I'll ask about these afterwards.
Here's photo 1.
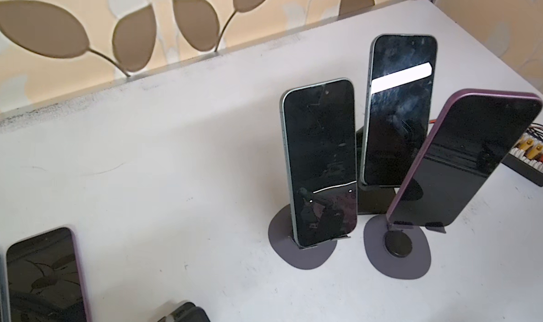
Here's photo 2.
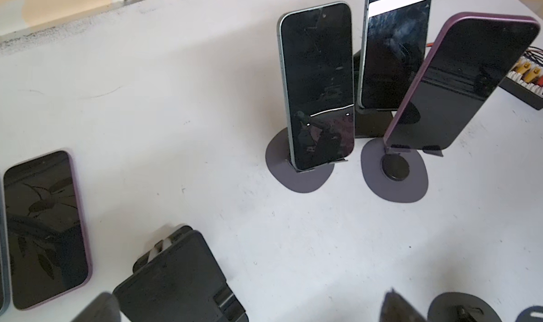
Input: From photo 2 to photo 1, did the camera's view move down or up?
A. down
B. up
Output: B
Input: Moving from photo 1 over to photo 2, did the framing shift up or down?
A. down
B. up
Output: A
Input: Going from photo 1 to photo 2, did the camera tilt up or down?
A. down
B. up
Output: A
